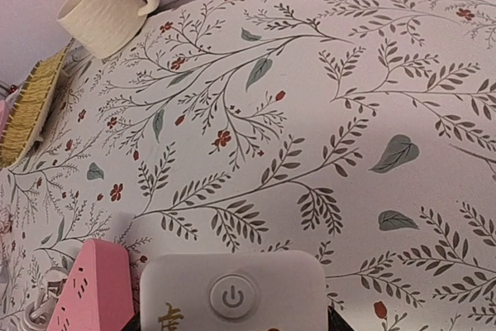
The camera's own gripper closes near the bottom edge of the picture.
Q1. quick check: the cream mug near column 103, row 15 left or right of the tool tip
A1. Left.

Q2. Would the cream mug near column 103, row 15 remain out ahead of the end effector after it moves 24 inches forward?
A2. No.

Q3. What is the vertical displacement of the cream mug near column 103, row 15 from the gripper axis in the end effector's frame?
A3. 5.8 inches up.

